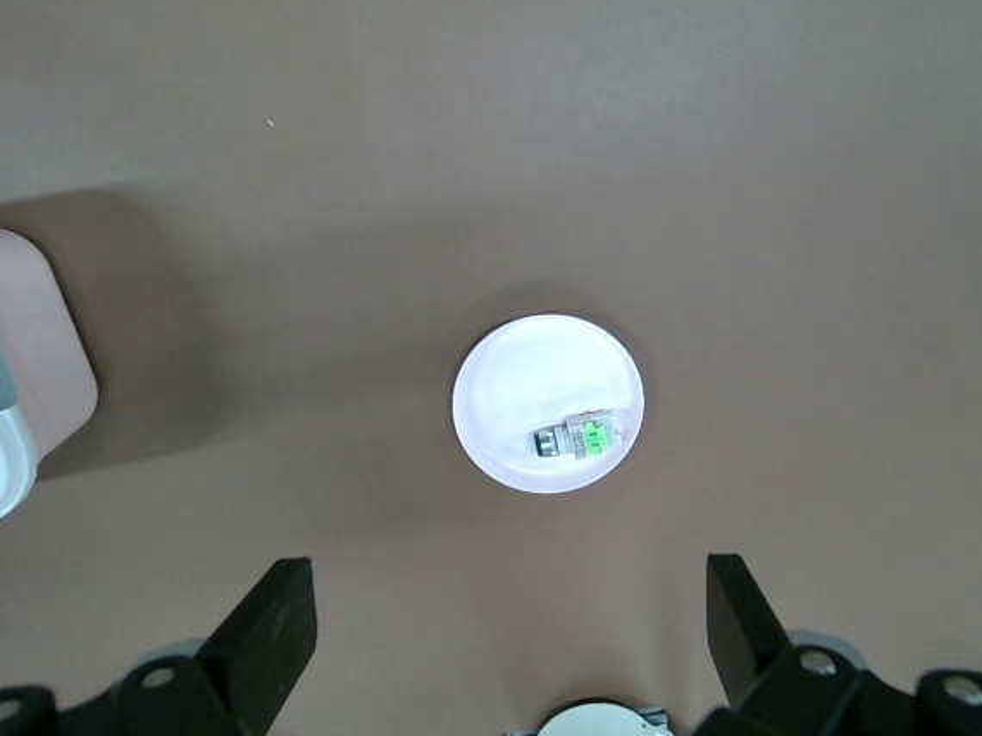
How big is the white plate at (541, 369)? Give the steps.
Actual size ≈ 18.4 cm
Edge pixels: (453, 403), (643, 403)
Size in the image = 643 - 453 = 190 px
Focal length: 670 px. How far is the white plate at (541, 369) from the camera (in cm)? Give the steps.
Depth = focal length * actual size / size in the image = 670 * 18.4 / 190 = 64.9 cm
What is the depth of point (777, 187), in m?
0.617
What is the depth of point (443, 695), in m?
0.747
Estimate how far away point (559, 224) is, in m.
0.616
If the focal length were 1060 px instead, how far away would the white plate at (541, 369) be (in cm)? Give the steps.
Depth = focal length * actual size / size in the image = 1060 * 18.4 / 190 = 102.7 cm
